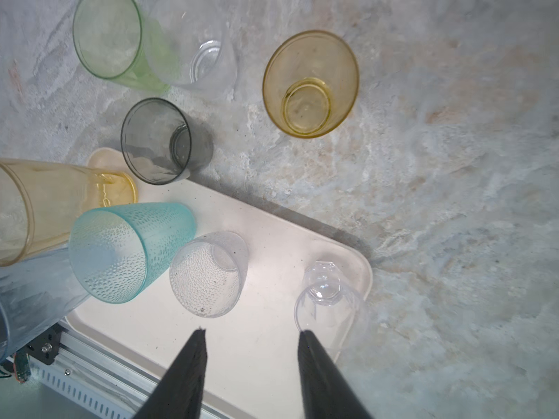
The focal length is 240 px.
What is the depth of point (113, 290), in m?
0.205
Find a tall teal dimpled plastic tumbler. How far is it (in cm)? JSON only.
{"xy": [127, 240], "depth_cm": 19.6}
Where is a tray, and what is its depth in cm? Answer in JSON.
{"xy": [143, 329], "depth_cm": 35.0}
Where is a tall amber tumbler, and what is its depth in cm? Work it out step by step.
Location: (17, 203)
Edges: (38, 252), (45, 162)
Size in pixels = sqrt((45 - 38)^2 + (252 - 162)^2) = 90 px
Real size ≈ 7.4 cm
Depth = focal length * real size / size in pixels = 240 * 7.4 / 90 = 19.7 cm
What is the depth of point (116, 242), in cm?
19.8
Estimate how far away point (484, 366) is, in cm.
26.4
